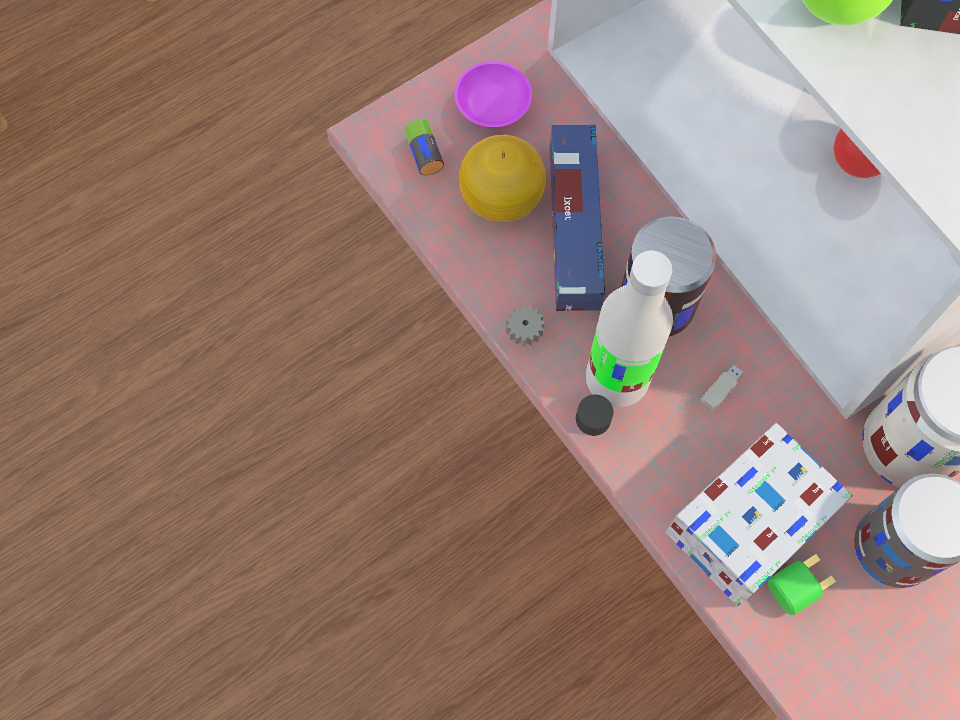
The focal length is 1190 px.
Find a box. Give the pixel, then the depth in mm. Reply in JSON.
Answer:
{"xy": [576, 218], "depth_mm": 1127}

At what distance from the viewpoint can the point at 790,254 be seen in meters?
1.15

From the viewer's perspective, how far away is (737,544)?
98.8cm

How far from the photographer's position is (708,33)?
1.24m

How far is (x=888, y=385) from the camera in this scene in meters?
1.06

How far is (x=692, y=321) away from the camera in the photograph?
1131mm

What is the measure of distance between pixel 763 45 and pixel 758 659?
0.63 m

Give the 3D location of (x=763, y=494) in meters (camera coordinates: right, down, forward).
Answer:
(0.239, 0.113, 1.004)

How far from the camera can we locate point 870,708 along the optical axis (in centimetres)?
100.1

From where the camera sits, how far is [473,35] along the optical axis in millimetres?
2238

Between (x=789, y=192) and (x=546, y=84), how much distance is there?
270 mm

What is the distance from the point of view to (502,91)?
121.9 centimetres

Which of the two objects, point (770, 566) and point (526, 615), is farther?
point (526, 615)

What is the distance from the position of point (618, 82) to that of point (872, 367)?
15.12 inches

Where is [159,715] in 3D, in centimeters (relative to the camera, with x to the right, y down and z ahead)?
(-48.1, 53.4, 178.5)

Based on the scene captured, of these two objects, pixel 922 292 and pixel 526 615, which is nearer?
pixel 922 292

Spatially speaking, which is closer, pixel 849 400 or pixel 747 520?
pixel 747 520

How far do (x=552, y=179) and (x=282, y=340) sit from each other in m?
0.95

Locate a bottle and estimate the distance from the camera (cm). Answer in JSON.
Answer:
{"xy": [631, 333], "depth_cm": 95.6}
